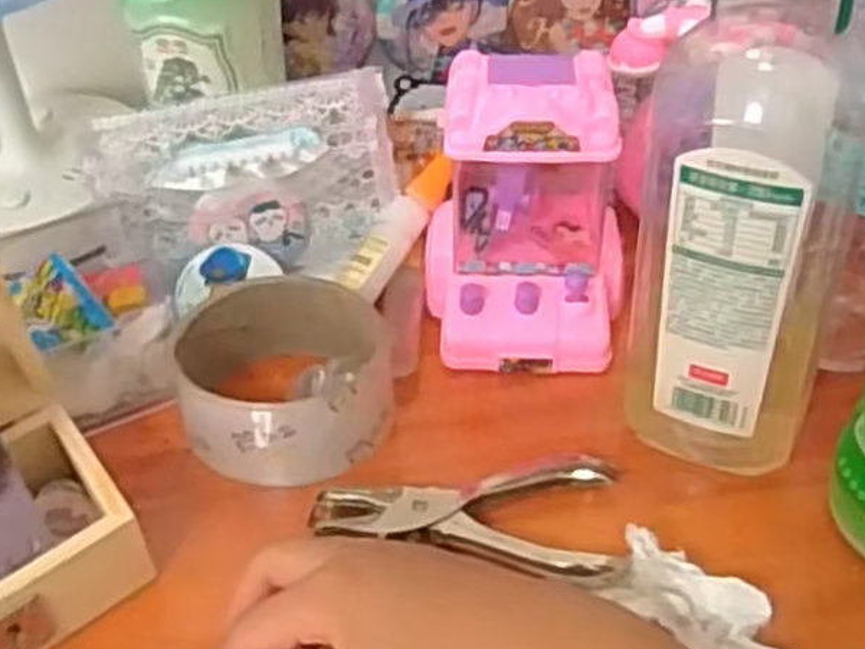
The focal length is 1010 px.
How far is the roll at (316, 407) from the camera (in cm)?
45.0
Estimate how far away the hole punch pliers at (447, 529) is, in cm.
41.6
